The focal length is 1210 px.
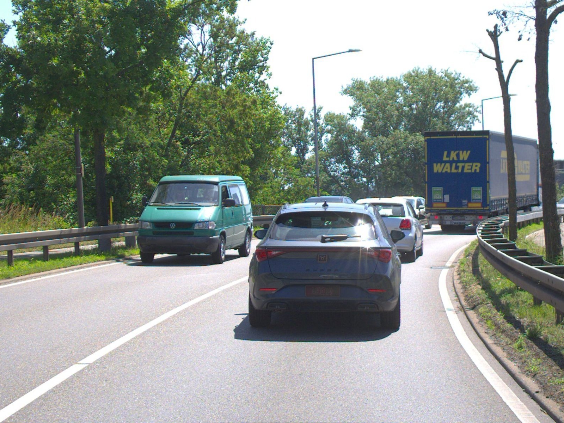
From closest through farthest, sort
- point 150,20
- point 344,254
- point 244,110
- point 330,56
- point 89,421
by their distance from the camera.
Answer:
1. point 89,421
2. point 344,254
3. point 150,20
4. point 244,110
5. point 330,56

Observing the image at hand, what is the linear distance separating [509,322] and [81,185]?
31.9 meters

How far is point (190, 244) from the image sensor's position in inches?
1041

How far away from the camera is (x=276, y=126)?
51478 millimetres

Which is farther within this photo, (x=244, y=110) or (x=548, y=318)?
(x=244, y=110)

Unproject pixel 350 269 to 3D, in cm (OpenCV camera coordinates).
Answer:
(71, 61, 1266)

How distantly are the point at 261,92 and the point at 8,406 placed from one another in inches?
1801

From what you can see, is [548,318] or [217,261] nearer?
[548,318]

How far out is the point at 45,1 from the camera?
31042 mm

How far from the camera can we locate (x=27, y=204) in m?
45.1

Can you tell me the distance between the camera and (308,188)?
61.1 meters

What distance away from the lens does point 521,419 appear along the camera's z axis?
839 cm

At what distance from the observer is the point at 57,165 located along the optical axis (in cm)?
4455

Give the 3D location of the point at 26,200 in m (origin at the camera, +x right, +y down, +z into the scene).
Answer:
(-9.47, -0.41, 44.91)

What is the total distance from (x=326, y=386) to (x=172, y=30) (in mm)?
22351

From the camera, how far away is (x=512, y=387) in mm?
9752

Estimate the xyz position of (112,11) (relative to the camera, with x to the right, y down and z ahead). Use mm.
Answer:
(-4191, -4895, 29823)

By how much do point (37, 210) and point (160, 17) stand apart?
9298 millimetres

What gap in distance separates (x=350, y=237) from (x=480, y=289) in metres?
5.72

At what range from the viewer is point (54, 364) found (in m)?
10.9

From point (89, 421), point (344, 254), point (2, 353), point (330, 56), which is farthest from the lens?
point (330, 56)

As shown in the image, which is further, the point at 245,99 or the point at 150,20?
the point at 245,99

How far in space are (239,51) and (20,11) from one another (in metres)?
20.6
